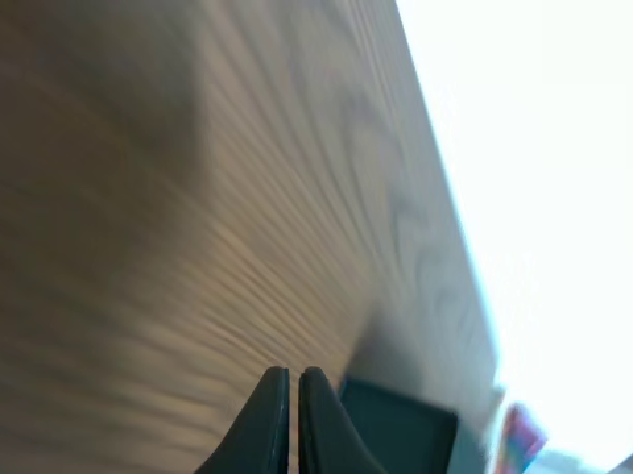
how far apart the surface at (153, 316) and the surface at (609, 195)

That's roughly 46.5 centimetres.

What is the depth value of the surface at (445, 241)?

51.4 centimetres or so.

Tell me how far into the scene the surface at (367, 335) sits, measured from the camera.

About 34.9 centimetres from the camera.

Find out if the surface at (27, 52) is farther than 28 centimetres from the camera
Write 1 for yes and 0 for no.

0

